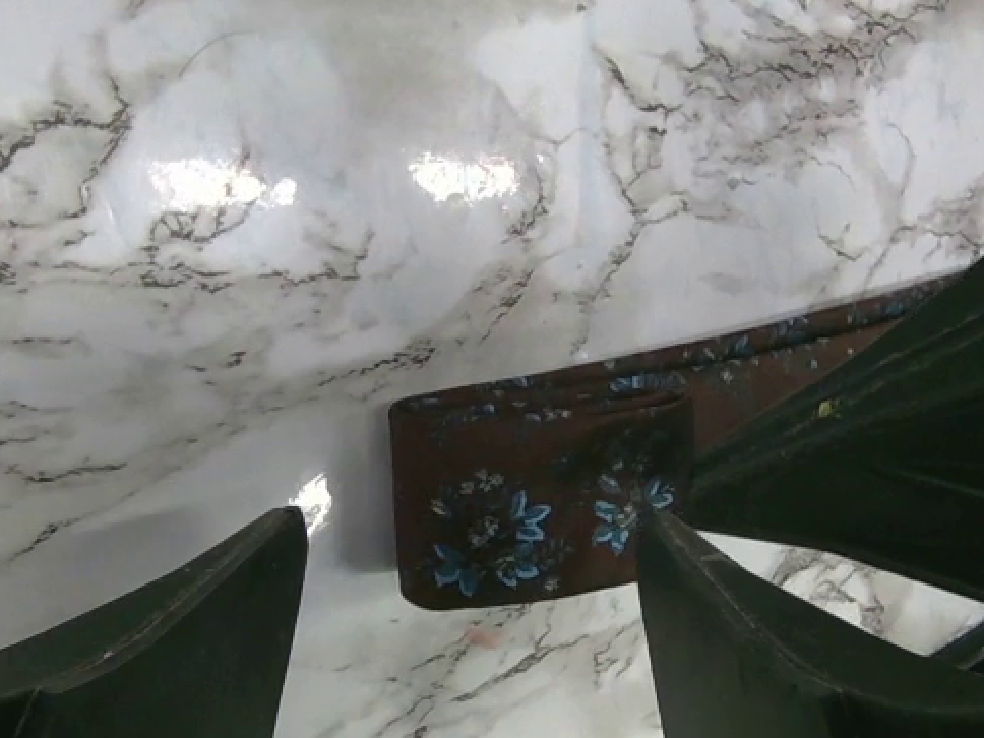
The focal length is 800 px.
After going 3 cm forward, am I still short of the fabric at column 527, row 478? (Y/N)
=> N
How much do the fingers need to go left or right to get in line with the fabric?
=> Right: 1.2 cm
